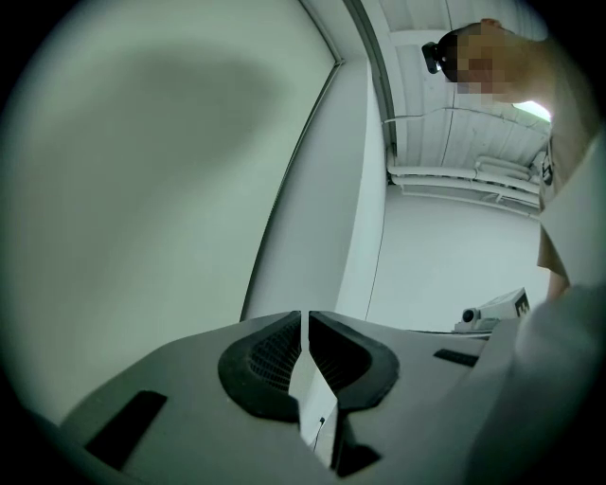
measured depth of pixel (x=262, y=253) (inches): 12.3
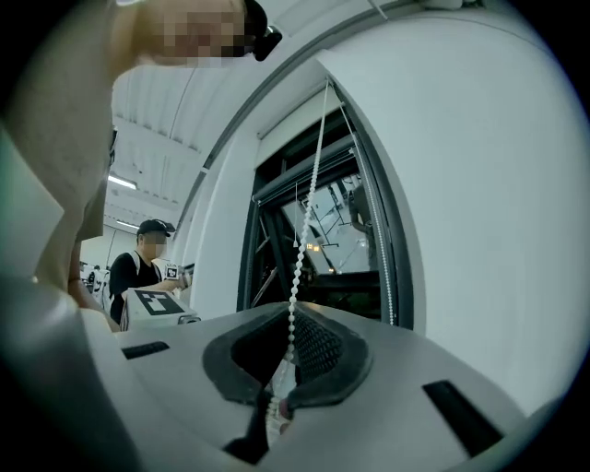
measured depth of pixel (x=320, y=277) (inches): 43.8
